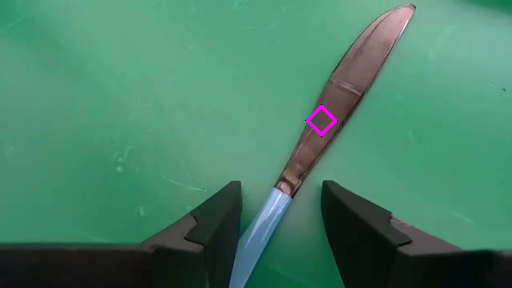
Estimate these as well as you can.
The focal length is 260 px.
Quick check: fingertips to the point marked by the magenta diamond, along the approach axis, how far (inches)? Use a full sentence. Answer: Depth-wise, along the approach, the point marked by the magenta diamond lies in front of the fingers by 0.3 inches.
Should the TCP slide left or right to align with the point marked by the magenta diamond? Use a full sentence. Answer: To line up with the point marked by the magenta diamond, the gripper must shift right.
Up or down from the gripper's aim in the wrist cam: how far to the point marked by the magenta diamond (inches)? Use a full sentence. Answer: The gripper's vertical error to the point marked by the magenta diamond, expressed in its own frame, is 1.1 inches up.
